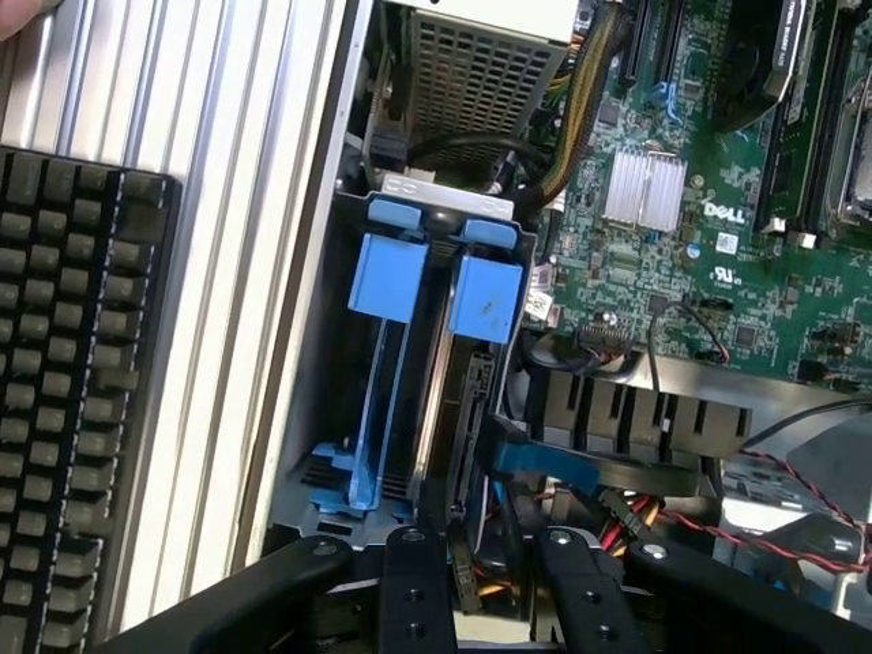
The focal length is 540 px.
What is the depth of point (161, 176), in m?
0.309
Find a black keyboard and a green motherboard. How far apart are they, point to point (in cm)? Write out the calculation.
Black keyboard: pixel (86, 228), depth ≈ 29.4 cm
Green motherboard: pixel (788, 307), depth ≈ 33.0 cm
Difference in the image plane ≈ 41.5 cm
Depth difference = 33.0 - 29.4 = 3.6 cm
Distance = sqrt(difference in the image plane^2 + depth difference^2) = sqrt(41.5^2 + 3.6^2) = 41.7 cm
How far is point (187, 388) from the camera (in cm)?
33.2
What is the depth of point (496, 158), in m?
0.294
